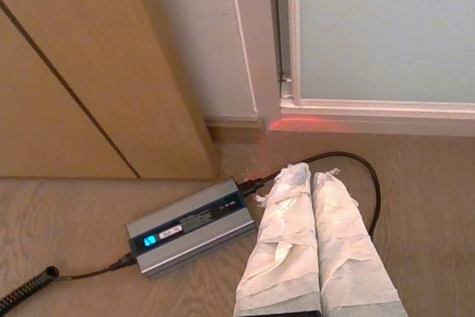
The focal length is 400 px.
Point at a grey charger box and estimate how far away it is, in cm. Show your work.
Position in the image: (196, 224)
Edge pixels: (134, 254), (245, 204)
Apparent size = √((245 − 134)² + (254 − 204)²) = 122 px
Real size ≈ 22.2 cm
Depth = focal length × real size ÷ apparent size = 400 × 22.2 ÷ 122 = 72.8 cm
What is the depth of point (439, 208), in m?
0.78
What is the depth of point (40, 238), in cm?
81.7
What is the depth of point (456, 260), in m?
0.73
